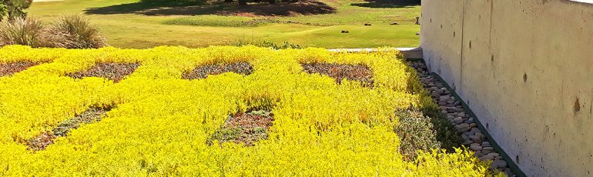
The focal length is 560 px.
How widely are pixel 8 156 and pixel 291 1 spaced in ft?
113

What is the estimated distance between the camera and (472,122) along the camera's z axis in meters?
7.78

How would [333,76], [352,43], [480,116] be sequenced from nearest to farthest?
[480,116] < [333,76] < [352,43]

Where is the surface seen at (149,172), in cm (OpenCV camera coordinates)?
(-139, 80, 534)

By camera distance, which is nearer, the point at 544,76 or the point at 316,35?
the point at 544,76

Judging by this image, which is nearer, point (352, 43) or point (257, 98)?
point (257, 98)

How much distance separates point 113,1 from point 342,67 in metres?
33.4

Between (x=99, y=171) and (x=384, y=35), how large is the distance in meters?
14.9

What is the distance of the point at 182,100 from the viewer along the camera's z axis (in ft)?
26.4

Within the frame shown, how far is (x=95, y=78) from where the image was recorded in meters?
9.77

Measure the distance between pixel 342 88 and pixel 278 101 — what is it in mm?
1029

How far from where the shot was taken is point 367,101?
7.88 metres

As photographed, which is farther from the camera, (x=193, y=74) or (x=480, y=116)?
(x=193, y=74)

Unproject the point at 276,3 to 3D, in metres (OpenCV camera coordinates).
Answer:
(-1.33, -5.54, 36.66)

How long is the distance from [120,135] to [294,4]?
30.7m

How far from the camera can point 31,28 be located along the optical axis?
1448 centimetres

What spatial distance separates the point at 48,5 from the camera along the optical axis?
36.4 meters

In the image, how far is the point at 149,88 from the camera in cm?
888

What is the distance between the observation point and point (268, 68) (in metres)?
10.4

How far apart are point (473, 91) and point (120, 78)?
610cm

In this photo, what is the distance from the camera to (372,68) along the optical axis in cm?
1089

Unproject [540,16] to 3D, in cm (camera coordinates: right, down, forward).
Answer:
(246, -73, 568)

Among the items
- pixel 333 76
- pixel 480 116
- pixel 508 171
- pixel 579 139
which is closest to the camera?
pixel 579 139
